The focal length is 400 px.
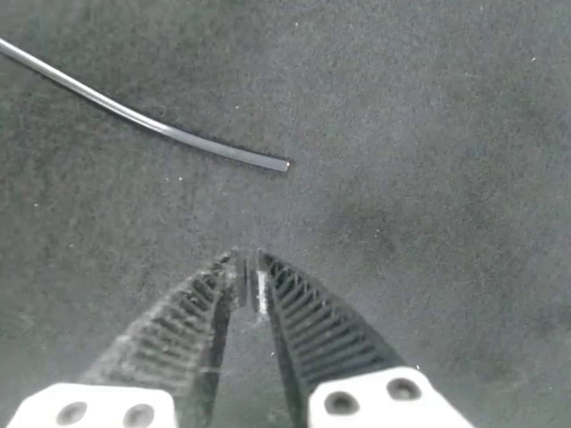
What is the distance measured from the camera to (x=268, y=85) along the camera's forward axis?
17.4 cm

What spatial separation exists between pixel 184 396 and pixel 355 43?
0.507 ft

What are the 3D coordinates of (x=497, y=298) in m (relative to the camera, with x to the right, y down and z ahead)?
(0.114, 0.047, 0.213)

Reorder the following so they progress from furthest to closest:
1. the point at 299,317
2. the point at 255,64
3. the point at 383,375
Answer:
the point at 255,64
the point at 299,317
the point at 383,375

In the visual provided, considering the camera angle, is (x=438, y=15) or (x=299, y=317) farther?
(x=438, y=15)

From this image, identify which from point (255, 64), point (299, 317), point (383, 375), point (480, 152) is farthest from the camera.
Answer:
point (480, 152)

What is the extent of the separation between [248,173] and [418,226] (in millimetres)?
87

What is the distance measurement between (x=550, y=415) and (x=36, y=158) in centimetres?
30.3

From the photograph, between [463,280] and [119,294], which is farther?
[463,280]

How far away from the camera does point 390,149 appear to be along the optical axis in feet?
0.617

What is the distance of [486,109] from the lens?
0.192m

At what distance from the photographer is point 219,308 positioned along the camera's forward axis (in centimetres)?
10.5

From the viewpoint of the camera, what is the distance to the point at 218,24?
166mm

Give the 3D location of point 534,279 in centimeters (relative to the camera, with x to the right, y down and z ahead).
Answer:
(13.5, 3.8, 21.5)

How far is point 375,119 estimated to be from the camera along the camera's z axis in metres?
0.184

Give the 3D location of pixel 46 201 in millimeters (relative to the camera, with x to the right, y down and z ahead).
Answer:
(-96, -3, 168)

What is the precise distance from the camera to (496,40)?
18.7 centimetres

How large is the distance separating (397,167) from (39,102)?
6.08 inches

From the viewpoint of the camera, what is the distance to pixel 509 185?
7.96 inches

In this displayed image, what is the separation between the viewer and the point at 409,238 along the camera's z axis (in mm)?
198

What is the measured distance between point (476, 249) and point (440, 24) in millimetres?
109

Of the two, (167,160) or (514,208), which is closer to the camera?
(167,160)

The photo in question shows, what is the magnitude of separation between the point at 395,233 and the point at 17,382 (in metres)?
0.186
